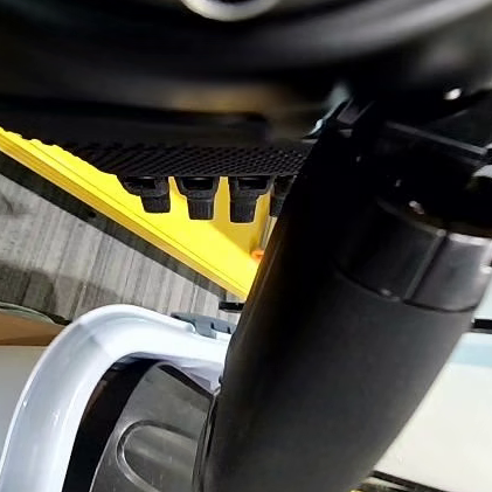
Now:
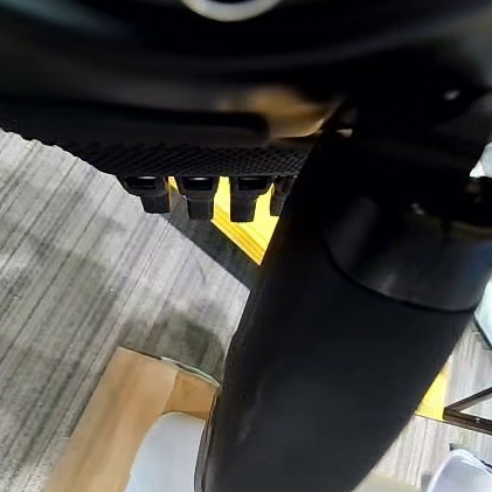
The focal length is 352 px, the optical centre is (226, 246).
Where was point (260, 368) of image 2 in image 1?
on the gripper
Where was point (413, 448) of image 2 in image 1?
hidden
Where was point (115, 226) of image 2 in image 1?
out of view
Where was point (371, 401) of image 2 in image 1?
on the gripper
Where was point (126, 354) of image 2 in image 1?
out of view
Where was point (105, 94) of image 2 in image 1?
on the gripper
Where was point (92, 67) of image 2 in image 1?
on the gripper
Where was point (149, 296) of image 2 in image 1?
out of view
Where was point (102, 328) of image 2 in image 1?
out of view
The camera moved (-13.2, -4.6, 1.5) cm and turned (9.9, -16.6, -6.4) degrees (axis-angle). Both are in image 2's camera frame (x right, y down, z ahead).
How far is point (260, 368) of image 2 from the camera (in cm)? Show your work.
Same point in image 1: it moves with the camera, so can't triangulate
Depth by eye ≈ 7.6 cm
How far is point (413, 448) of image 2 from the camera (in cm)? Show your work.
Same point in image 1: hidden, so can't triangulate
Depth by eye ≈ 121.7 cm
